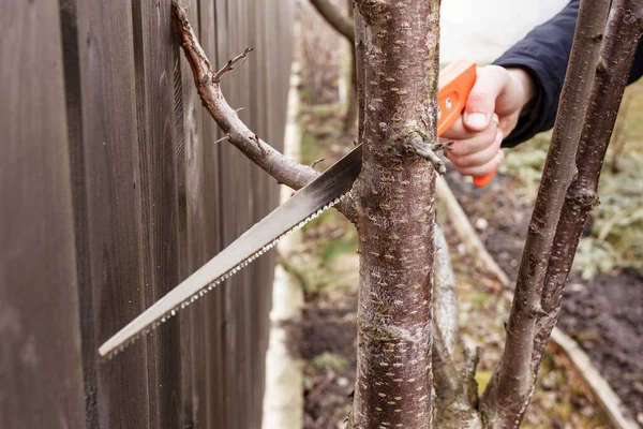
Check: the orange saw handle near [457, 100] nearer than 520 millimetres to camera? no
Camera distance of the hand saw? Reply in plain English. Somewhere near 970 millimetres.
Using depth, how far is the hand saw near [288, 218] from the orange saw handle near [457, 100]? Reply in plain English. Around 319 millimetres, point to point.
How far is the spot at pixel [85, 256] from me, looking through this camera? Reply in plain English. Looks like 841 millimetres.
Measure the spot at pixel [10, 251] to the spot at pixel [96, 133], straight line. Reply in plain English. About 138 millimetres, straight-line.
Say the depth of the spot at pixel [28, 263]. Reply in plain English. It's 773 millimetres away.
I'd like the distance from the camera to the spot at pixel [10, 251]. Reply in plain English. 756 millimetres from the camera.
